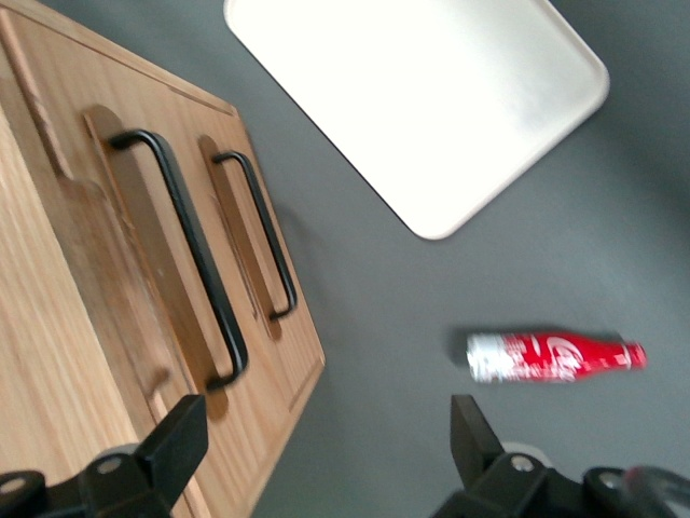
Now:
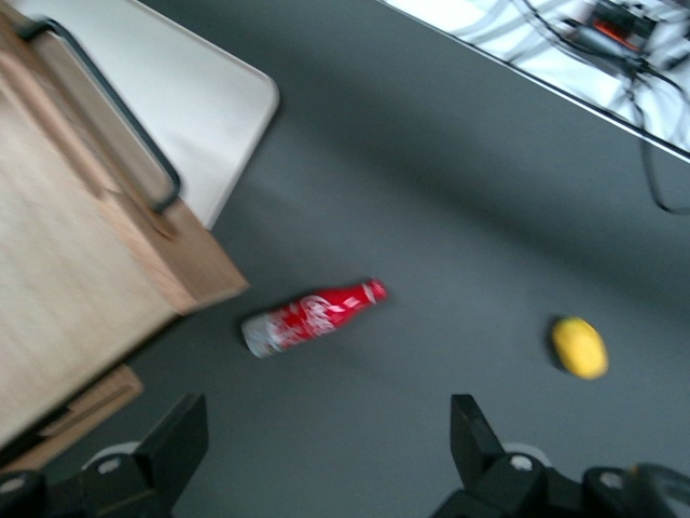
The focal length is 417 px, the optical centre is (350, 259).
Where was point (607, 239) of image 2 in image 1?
out of view
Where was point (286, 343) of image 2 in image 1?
[512, 379]
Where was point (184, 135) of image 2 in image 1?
[475, 108]
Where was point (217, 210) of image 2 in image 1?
[479, 206]
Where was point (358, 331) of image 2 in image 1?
[581, 386]
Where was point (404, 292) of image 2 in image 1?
[653, 365]
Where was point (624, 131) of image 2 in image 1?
out of view
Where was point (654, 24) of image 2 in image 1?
out of view
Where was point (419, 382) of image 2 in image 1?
[625, 461]
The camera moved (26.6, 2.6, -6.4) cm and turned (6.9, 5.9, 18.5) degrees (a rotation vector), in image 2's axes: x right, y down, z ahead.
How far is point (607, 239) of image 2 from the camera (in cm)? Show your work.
In image 1: out of view, so can't triangulate
Depth by eye ≈ 57.3 cm
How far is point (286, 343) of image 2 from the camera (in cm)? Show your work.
In image 1: (512, 379)
Lens distortion: small
Without the rotation = (512, 379) rotated by (-6.9, -5.9, -18.5) degrees = (507, 377)
Shift in x = 507 − 286 = 221 px
Pixels from centre = 507 − 350 = 157 px
Depth = (focal length × move right − pixels from centre × move ahead) / shift = (417 × 26.6 − 157 × (-6.4)) / 221 = (11092.2 − (-1004.8)) / 221 = 12097 / 221 = 54.7 cm
